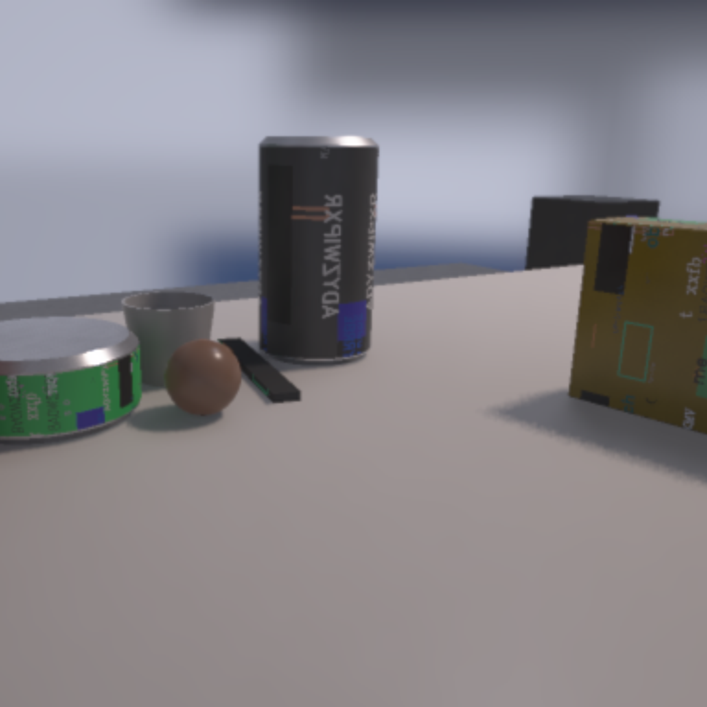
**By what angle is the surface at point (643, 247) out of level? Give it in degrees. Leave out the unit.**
90

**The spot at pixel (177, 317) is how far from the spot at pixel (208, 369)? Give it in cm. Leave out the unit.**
5.2

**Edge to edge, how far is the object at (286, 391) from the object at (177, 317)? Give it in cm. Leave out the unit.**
2.0

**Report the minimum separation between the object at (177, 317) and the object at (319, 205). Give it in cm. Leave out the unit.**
3.6

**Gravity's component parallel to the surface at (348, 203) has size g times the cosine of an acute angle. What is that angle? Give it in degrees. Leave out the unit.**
0

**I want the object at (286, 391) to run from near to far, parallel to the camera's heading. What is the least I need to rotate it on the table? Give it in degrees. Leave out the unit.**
24

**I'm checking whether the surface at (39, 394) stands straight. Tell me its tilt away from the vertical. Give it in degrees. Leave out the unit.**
0

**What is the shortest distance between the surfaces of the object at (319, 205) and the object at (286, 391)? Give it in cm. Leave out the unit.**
0.5

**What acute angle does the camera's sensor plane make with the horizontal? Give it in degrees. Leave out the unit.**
75

